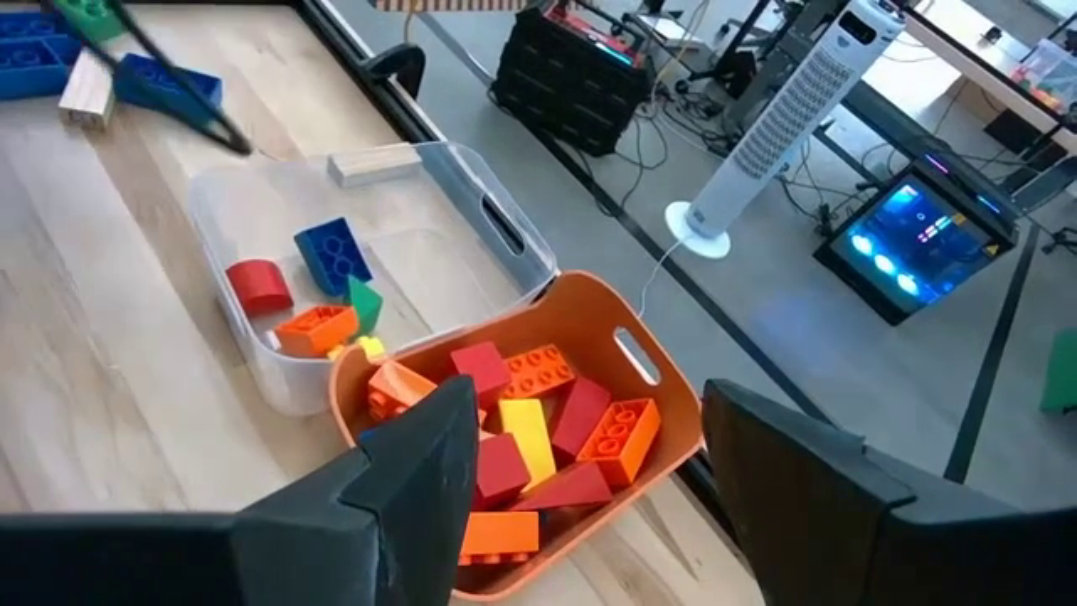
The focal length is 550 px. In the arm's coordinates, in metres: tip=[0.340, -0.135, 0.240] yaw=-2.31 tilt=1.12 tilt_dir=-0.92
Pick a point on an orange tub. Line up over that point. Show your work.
Orange tub: at (670, 401)
Where the gripper would land: below the picture
Error right in the picture ~ 0.147 m
Error up in the picture ~ 0.138 m
Picture right, in the arm's axes = (cos(yaw), sin(yaw)) = (cos(-2.31), sin(-2.31)) = (-0.674, -0.739)
Picture up, in the arm's axes = (-sin(yaw), cos(yaw)) = (0.739, -0.674)
Move = error right * picture right + error up * picture up = 0.147 * (-0.674, -0.739) + 0.138 * (0.739, -0.674) = (0.003, -0.202) m
Target = tip + move = (0.340, -0.135) + (0.003, -0.202) = (0.343, -0.337) m
Length of the move = sqrt(0.003**2 + (-0.202)**2) = 0.202 m
Lined up before the move (within 0.02 m)? 0.202 >= 0.02, so no
